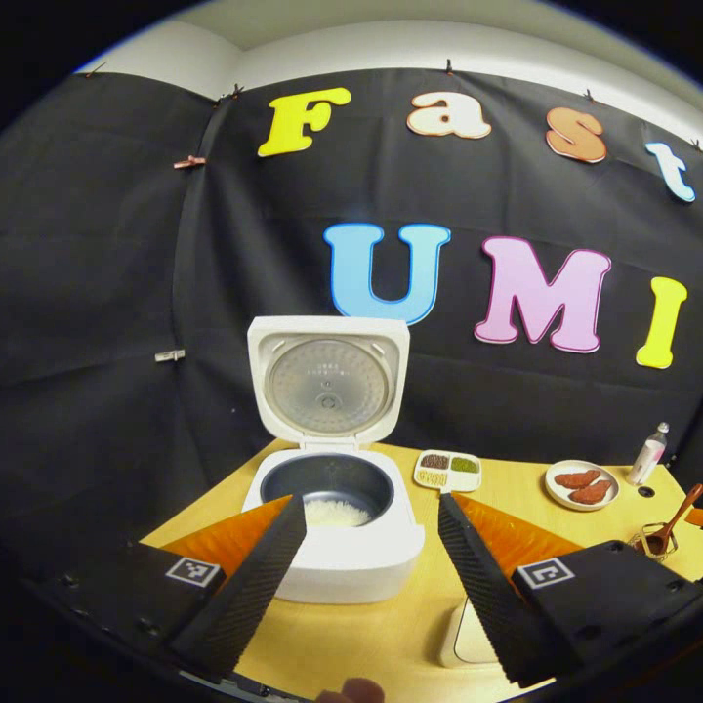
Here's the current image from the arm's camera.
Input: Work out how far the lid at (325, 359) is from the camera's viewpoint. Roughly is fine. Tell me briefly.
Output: Seen from the camera, the lid at (325, 359) lies at a depth of 0.46 metres.
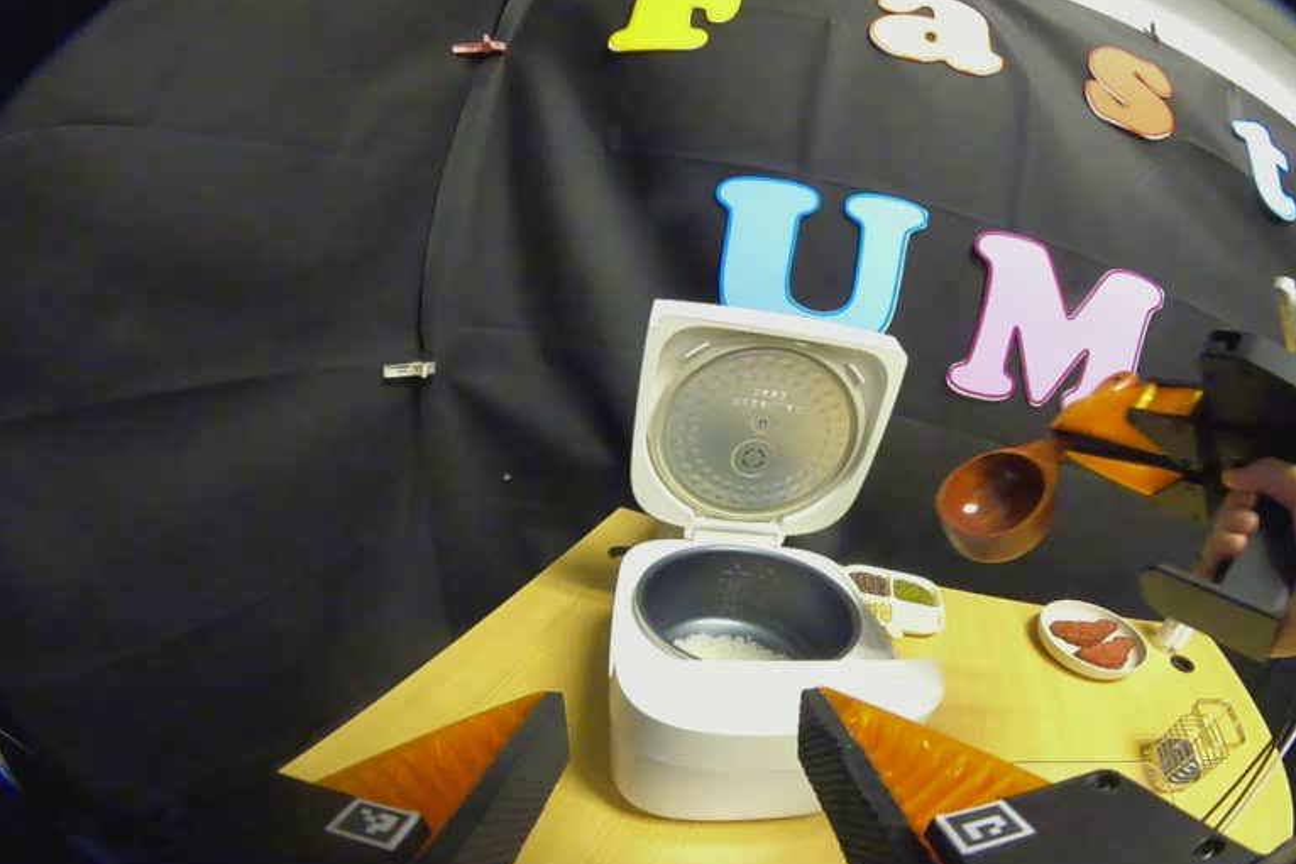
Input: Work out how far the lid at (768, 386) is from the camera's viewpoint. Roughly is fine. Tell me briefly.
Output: Seen from the camera, the lid at (768, 386) lies at a depth of 0.48 metres.
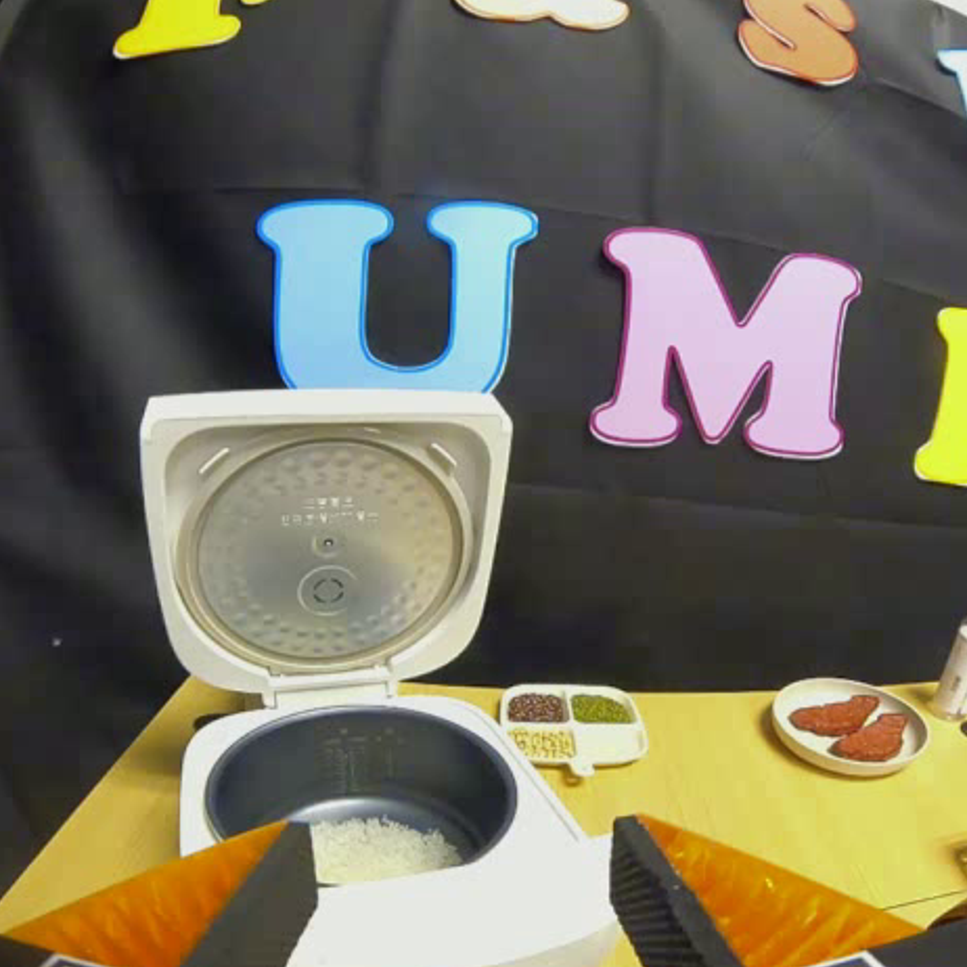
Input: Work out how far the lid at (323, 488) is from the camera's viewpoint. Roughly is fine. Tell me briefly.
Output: Seen from the camera, the lid at (323, 488) lies at a depth of 0.43 metres.
